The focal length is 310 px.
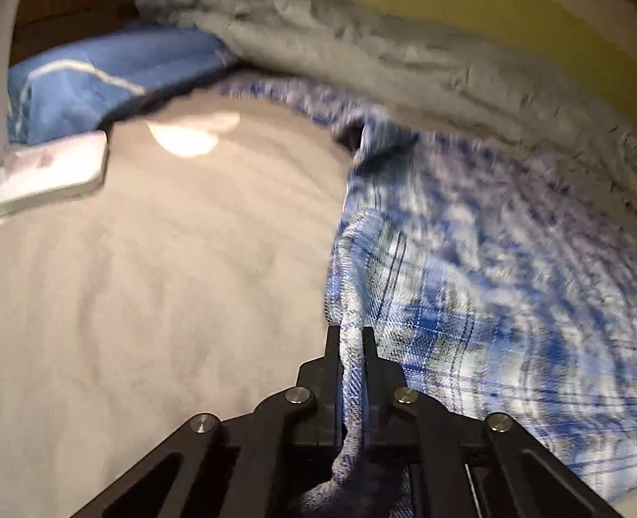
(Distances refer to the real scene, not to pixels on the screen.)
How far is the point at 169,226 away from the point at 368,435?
0.545 ft

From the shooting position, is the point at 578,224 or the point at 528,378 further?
the point at 578,224

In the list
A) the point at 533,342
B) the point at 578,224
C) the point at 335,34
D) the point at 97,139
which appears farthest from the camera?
the point at 335,34

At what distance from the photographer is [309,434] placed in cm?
6.8

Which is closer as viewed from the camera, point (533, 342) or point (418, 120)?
point (533, 342)

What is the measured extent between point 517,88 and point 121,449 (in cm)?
92.3

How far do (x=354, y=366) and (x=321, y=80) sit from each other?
593 mm

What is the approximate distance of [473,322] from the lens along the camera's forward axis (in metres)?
0.150

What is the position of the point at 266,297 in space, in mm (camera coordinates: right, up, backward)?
(-27, -20, -155)

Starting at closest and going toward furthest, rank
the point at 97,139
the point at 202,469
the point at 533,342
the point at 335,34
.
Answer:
the point at 202,469
the point at 533,342
the point at 97,139
the point at 335,34

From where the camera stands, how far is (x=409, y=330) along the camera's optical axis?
0.142 metres

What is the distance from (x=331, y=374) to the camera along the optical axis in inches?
3.59

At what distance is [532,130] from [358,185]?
0.679m

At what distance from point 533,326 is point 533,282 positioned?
0.200 ft

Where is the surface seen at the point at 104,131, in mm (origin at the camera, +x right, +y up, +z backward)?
(-233, 134, -249)

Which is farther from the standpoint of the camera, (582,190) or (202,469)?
(582,190)

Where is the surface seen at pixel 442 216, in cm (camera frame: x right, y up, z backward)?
(10.7, 3.6, -24.7)

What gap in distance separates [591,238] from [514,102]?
17.28 inches

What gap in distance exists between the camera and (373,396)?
0.082m

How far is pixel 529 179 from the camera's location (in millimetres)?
426

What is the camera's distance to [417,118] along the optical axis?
0.537 m

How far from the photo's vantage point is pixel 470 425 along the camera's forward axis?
0.218 ft

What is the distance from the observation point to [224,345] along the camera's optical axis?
0.425 ft
